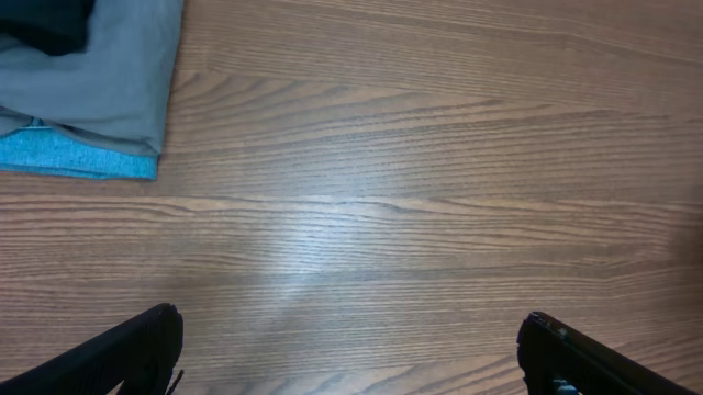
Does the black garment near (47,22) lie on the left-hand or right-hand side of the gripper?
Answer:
Left.
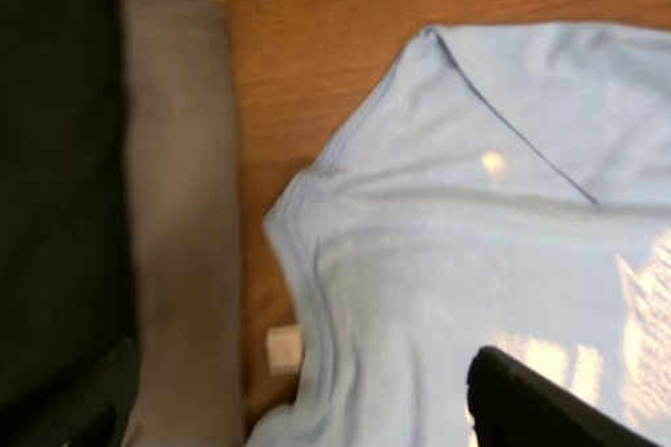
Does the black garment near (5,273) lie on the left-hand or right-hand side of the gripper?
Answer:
Left.
